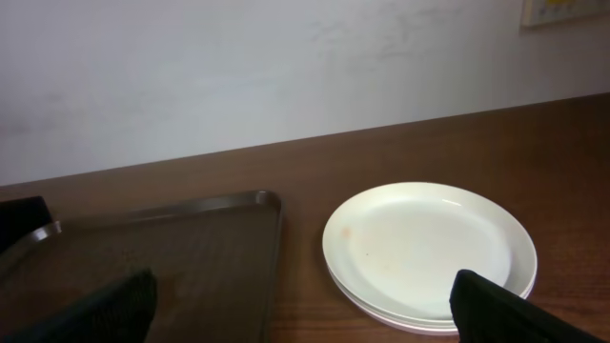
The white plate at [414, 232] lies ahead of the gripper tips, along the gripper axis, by 20.2 cm.
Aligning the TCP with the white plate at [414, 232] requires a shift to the right.
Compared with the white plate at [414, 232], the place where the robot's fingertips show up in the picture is lower.
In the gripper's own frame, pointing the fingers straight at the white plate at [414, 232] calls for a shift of 11.8 cm to the right and 12.6 cm down.
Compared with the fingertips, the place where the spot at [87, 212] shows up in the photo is higher.
